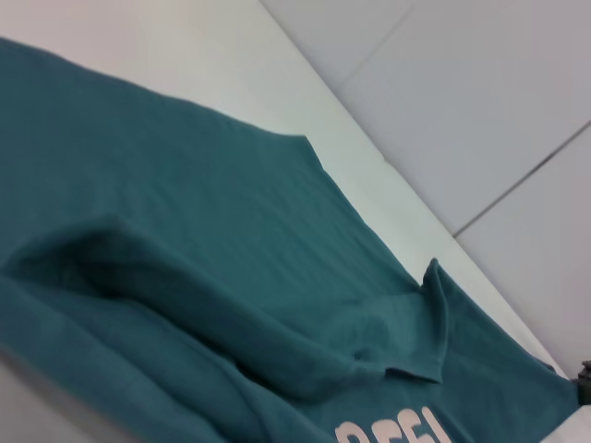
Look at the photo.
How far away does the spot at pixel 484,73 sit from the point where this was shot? ~39.0 inches
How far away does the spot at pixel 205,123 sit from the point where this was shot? ~22.0 inches
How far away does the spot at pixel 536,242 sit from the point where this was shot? ~36.4 inches
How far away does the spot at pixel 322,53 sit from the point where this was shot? ~46.6 inches
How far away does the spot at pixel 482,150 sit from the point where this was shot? ~38.6 inches
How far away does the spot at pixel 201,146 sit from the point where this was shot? ~20.3 inches
